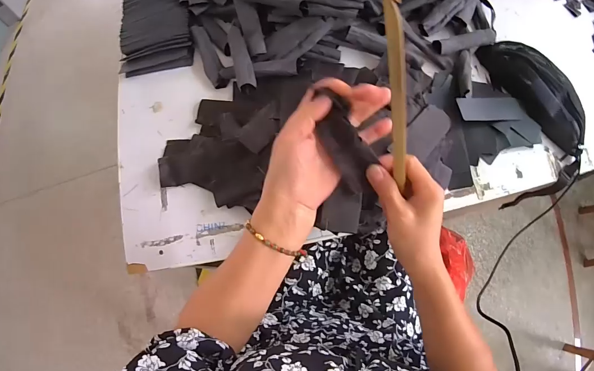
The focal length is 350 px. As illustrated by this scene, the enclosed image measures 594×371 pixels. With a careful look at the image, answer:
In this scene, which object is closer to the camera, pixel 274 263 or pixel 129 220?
pixel 274 263

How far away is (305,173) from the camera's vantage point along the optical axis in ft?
1.12

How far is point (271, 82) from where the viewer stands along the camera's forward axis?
57.9cm

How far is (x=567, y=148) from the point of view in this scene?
21.19 inches

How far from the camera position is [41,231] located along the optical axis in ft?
4.54

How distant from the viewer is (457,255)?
1.14 metres

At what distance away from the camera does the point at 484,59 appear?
1.991ft

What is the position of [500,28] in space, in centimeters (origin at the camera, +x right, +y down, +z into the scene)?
(45.9, -35.7, 62.4)

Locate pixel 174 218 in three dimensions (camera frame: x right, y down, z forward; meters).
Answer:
(-0.207, 0.056, 0.558)

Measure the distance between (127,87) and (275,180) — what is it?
0.49 meters

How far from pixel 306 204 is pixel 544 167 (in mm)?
523

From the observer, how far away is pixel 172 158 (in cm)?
56.7

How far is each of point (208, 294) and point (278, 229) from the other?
10.8 centimetres

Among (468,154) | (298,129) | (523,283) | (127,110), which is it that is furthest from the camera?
(523,283)

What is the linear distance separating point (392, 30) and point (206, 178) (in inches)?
15.74

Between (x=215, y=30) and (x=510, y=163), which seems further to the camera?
(x=215, y=30)

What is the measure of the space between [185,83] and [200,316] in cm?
44.5

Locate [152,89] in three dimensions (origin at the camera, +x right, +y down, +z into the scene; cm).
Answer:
(-28.8, -19.3, 63.1)

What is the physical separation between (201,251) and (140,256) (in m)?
0.11

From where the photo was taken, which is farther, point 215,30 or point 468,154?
point 215,30

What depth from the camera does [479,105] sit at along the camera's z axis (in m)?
0.56

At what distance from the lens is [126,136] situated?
24.04 inches

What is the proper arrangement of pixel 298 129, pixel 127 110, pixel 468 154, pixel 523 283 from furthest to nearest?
1. pixel 523 283
2. pixel 127 110
3. pixel 468 154
4. pixel 298 129
